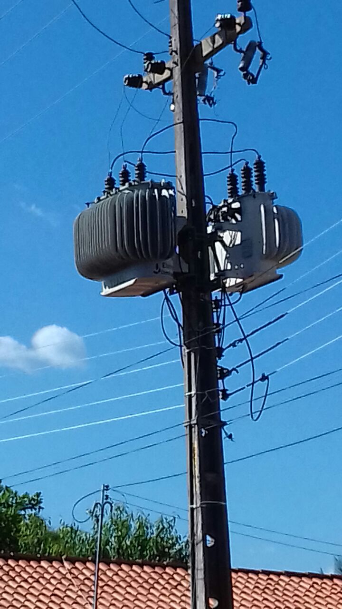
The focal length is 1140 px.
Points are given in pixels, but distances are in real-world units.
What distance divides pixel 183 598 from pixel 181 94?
8.26 meters

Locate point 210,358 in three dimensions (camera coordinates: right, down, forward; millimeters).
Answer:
(345, 469, 9883)

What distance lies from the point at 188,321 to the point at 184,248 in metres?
0.78

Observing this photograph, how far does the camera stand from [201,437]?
9484 millimetres

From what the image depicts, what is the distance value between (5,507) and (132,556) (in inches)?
347

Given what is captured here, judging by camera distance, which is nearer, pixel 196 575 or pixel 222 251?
pixel 196 575

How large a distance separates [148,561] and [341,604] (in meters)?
3.08

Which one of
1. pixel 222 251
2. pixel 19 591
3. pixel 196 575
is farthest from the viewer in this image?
pixel 19 591

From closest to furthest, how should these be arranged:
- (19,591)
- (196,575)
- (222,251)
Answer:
(196,575)
(222,251)
(19,591)

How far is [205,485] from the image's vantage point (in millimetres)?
9344

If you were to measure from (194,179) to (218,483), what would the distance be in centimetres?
289

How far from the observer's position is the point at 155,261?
10156 mm

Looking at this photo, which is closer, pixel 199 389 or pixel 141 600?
pixel 199 389

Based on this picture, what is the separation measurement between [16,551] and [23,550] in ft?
0.81

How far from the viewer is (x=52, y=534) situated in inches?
1745

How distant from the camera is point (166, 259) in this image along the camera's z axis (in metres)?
10.2

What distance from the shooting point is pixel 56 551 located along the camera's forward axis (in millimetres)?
38781

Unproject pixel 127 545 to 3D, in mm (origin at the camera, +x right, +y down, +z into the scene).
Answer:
(-1461, 8001, 37812)

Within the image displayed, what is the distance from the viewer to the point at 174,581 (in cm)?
1709

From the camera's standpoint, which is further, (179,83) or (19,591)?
(19,591)

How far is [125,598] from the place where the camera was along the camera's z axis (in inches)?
632

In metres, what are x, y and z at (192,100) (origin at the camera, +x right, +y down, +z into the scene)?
(0.20, -1.96, 10.94)

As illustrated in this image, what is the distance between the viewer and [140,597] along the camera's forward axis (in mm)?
16188
